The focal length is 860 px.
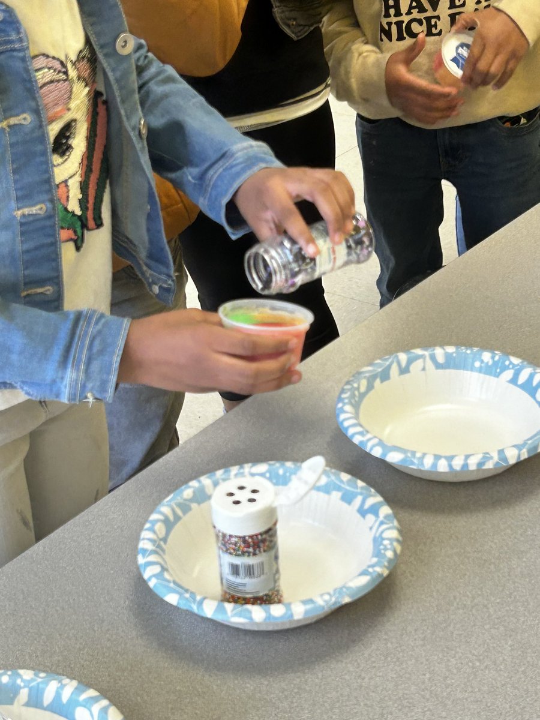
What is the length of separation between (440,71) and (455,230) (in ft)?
4.25

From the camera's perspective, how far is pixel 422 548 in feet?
2.41

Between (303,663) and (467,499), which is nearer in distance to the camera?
(303,663)

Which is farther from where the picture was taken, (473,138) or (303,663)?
(473,138)

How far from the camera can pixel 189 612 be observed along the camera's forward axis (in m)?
0.69

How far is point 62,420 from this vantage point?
98 centimetres

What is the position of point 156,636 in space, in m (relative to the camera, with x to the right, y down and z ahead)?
(-0.09, 0.22, 0.67)

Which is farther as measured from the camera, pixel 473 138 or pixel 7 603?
pixel 473 138

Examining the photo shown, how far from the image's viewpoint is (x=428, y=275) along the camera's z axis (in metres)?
1.81

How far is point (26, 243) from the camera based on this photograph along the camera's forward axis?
0.82 metres

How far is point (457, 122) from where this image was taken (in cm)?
153

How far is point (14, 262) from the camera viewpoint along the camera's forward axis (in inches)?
32.2

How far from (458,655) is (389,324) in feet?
1.62

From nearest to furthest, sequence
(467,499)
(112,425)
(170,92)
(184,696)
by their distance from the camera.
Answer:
(184,696) → (467,499) → (170,92) → (112,425)

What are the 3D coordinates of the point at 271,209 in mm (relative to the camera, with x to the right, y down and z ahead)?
(2, -155, 883)

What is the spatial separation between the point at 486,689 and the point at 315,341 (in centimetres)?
110

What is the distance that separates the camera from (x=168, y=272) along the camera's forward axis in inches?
40.8

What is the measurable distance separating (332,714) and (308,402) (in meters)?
0.39

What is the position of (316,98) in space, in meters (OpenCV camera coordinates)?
(0.08, -0.44, 1.45)

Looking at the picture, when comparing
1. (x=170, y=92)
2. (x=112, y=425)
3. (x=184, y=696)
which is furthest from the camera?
(x=112, y=425)

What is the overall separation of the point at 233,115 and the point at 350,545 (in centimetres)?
87

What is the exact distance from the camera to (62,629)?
0.68m

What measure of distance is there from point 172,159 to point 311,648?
59cm
